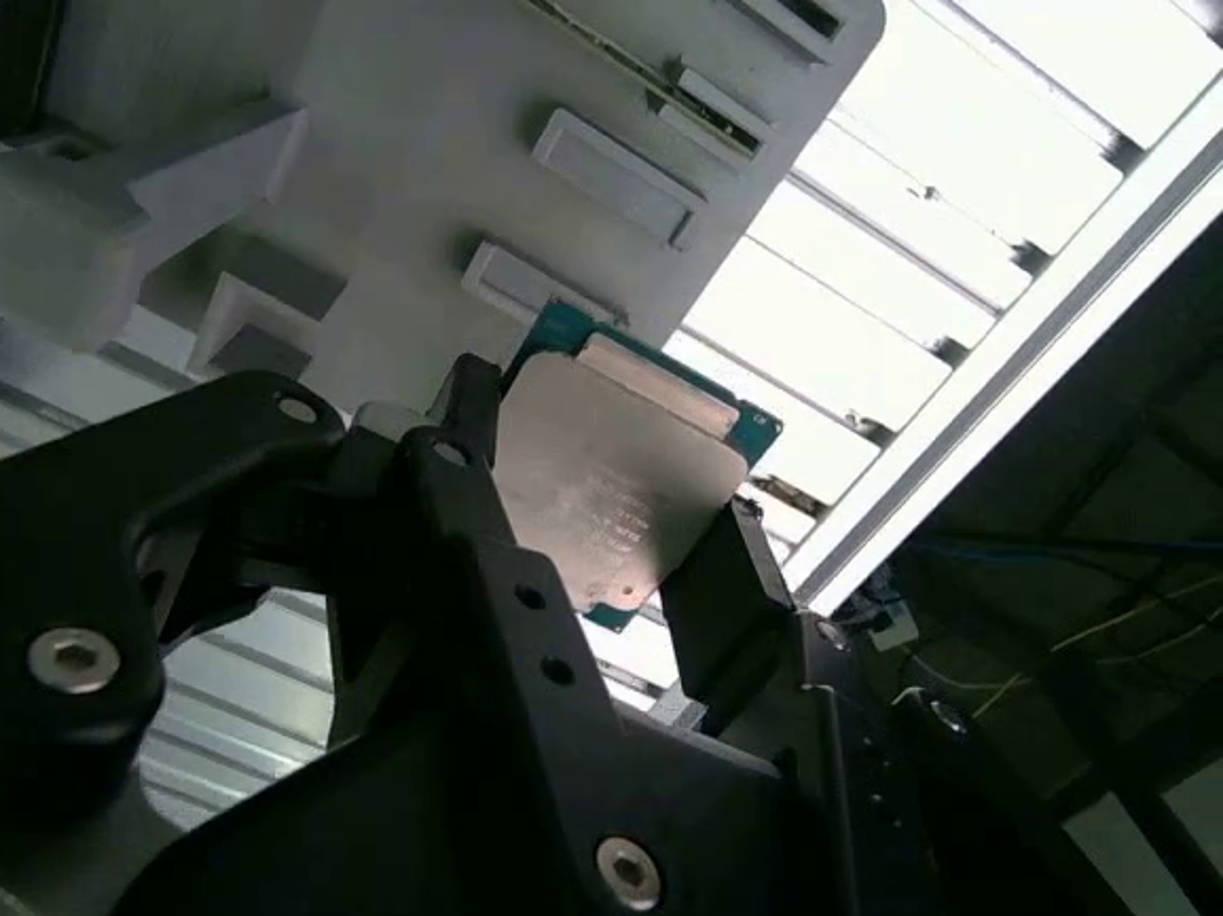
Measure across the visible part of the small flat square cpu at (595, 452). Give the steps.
Actual size: about 4.3 cm
Edges: (504, 382), (701, 533)
Apparent size = sqrt((701 - 504)^2 + (533 - 382)^2) = 248 px
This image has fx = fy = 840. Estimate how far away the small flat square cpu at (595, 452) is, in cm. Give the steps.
Depth = focal length * actual size / apparent size = 840 * 4.3 / 248 = 14.6 cm
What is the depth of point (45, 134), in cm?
25.7
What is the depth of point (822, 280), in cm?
29.7
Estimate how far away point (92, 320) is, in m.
0.160
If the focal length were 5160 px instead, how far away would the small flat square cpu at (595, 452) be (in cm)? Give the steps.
Depth = focal length * actual size / apparent size = 5160 * 4.3 / 248 = 89.5 cm
